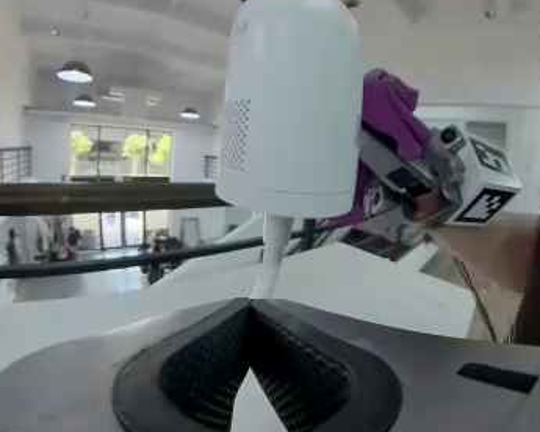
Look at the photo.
depth check: pixel (93, 198) vs pixel (85, 35), which is farther pixel (85, 35)
does pixel (374, 25) exceed 20ft in distance from the camera
Return a boolean. false
From where the camera is, is pixel (424, 270) the more distant one compared to pixel (316, 227)? Return a boolean. true
Calculate the distance from pixel (140, 63) to pixel (146, 136). 7.4ft
How far is pixel (146, 136) from me, looking through this camera? 20.9ft
How far apart are pixel (93, 198) and pixel (85, 35) in real space, point to point? 18.1ft
What's the distance between pixel (374, 25) and pixel (424, 270)? 13.8ft
